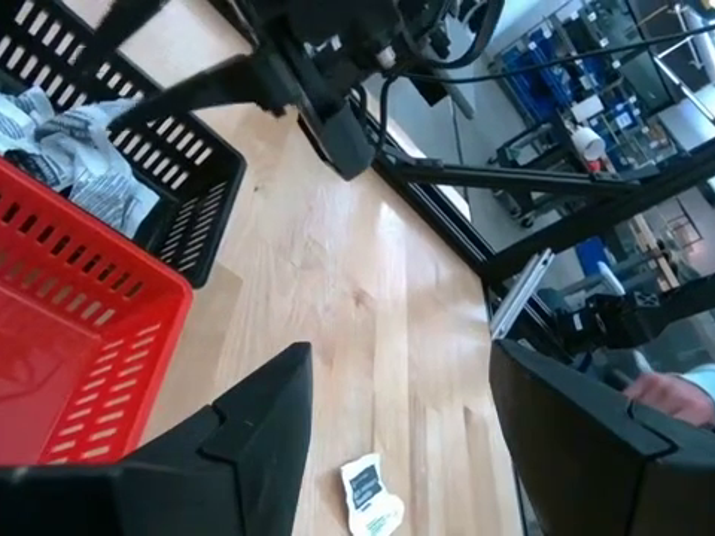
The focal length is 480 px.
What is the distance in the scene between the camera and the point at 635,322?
76.3 cm

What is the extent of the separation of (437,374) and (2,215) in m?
0.39

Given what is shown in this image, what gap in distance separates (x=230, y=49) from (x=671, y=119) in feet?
13.68

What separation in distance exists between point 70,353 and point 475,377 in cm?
43.4

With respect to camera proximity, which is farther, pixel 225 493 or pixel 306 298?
pixel 306 298

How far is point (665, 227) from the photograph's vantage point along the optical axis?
380.3 centimetres

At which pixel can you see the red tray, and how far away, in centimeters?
(54, 298), 21.6 centimeters

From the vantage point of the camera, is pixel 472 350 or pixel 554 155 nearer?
pixel 472 350

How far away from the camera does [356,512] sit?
0.31 meters

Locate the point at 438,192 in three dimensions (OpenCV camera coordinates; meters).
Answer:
(0.113, -0.105, 0.675)

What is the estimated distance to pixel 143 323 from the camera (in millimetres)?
217

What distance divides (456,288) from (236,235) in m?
0.36

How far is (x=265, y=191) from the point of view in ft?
1.31

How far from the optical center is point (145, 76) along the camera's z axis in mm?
266

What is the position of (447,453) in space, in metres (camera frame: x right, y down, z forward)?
(0.080, 0.166, 0.431)

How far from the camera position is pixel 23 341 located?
8.07 inches

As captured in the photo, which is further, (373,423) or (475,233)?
(475,233)

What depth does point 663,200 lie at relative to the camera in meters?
0.60

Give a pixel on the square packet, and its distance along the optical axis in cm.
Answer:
(370,499), 32.1 cm
